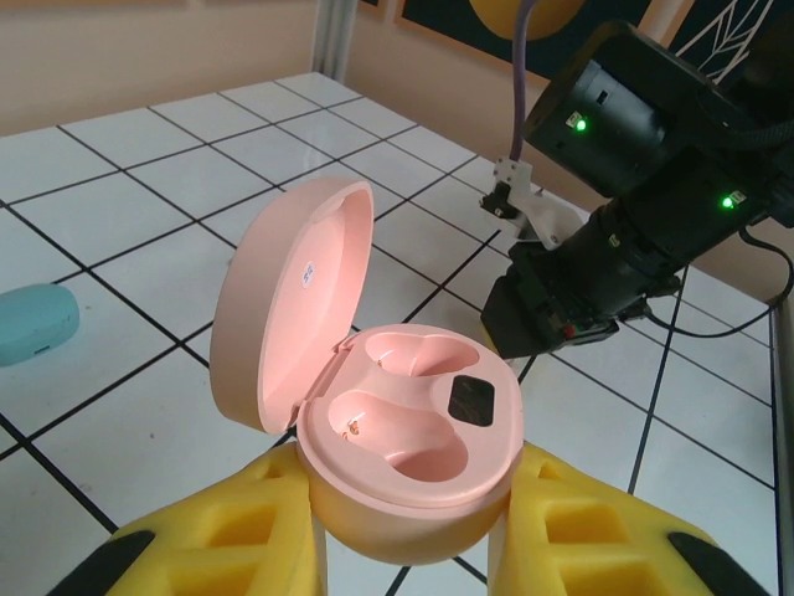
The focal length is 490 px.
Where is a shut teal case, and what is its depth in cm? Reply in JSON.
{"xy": [31, 323], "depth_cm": 28.7}
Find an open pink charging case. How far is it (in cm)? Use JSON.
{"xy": [410, 422], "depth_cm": 9.0}
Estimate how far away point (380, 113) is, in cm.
70.1
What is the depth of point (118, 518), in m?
0.244
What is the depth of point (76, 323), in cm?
30.8
